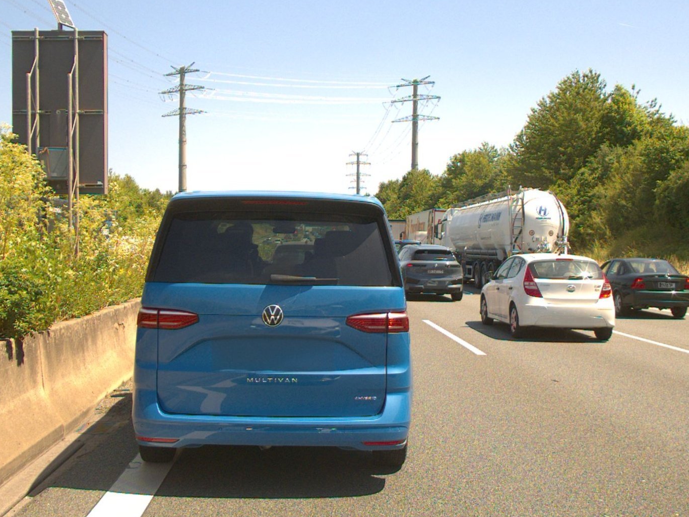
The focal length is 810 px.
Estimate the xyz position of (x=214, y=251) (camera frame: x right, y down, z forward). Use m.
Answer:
(-0.80, -0.04, 4.97)

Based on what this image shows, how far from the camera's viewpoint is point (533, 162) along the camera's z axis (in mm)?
69606

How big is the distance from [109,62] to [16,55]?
1204 mm

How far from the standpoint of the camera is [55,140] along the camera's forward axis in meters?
10.7

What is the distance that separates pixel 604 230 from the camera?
53953 millimetres

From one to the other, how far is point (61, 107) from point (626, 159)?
53.8 meters

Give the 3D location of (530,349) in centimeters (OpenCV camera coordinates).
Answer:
(292, 136, 1292)

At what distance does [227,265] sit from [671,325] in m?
15.0

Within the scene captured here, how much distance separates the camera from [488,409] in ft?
26.2

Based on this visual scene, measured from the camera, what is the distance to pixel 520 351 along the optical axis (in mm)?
12521

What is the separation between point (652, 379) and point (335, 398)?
6.32 metres

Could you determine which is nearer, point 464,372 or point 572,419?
point 572,419

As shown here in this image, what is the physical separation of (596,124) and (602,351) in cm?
5593

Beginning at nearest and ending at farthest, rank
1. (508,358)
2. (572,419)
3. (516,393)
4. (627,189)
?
(572,419) → (516,393) → (508,358) → (627,189)

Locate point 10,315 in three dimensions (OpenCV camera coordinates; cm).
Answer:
(-247, 40, 595)

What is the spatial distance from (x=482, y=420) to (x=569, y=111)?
6336cm

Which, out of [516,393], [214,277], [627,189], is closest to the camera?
[214,277]

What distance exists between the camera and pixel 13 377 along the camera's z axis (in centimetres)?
599

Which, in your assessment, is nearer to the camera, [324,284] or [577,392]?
[324,284]

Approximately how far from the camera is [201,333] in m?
4.92

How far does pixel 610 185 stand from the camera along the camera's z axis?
187 ft

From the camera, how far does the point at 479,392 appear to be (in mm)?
9001

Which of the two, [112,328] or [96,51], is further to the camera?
[96,51]
